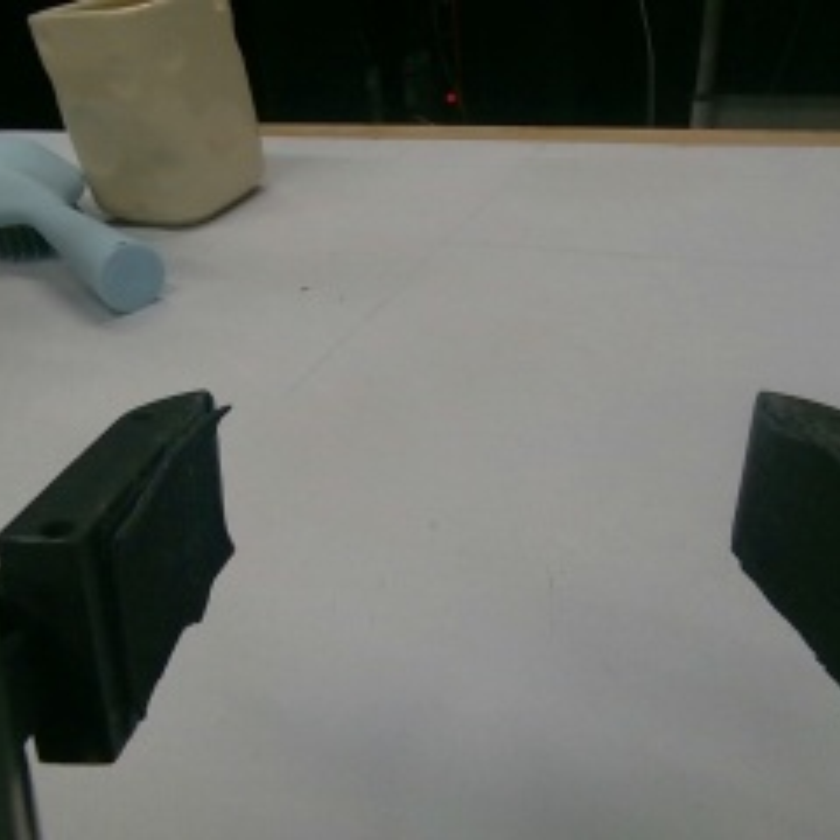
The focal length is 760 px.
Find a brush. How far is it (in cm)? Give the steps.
Position in the image: (26, 218)
Opposite edges: (25, 262), (68, 162)
Span in pixels = √((68 − 25)² + (262 − 162)²) = 109 px
Actual span ≈ 5.8 cm
Depth = focal length × actual span / span in pixels = 760 × 5.8 / 109 = 40.4 cm
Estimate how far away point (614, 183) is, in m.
0.39
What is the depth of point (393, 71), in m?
1.89
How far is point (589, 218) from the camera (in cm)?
35.7
